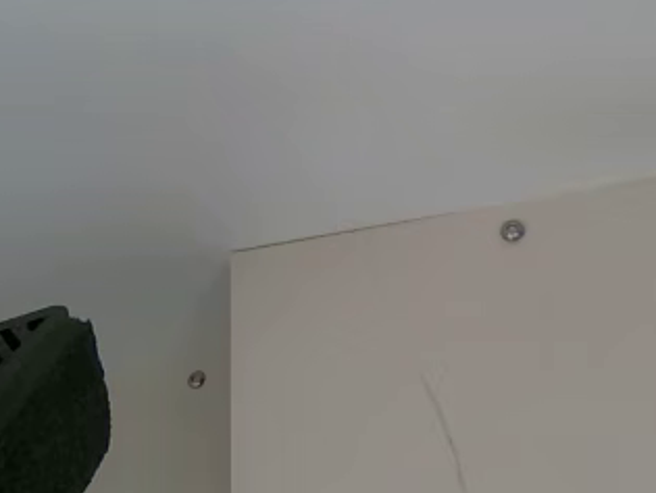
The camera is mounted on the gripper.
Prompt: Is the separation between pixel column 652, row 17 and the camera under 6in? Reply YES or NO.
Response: NO

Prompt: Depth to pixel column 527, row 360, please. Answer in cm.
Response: 42.3cm

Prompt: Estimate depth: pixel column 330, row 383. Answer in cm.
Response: 44.8cm

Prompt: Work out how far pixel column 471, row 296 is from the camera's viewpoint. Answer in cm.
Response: 44.8cm

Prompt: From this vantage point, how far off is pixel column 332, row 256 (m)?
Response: 0.482m

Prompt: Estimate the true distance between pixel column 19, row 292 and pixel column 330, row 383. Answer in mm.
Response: 213mm

